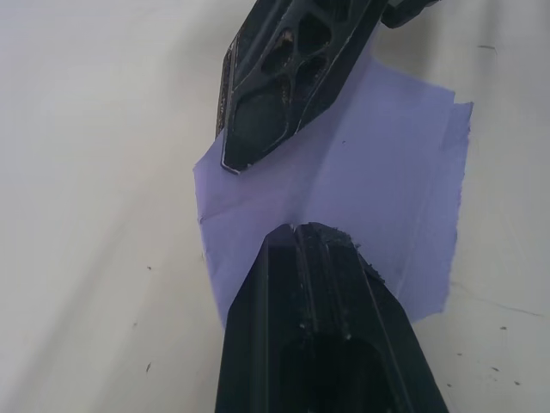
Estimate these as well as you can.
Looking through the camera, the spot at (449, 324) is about 8.7 centimetres away.
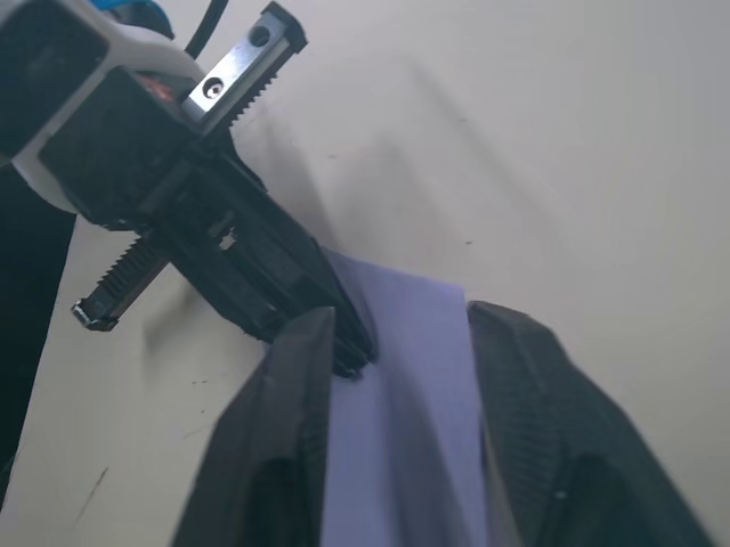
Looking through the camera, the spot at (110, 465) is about 15.6 centimetres away.
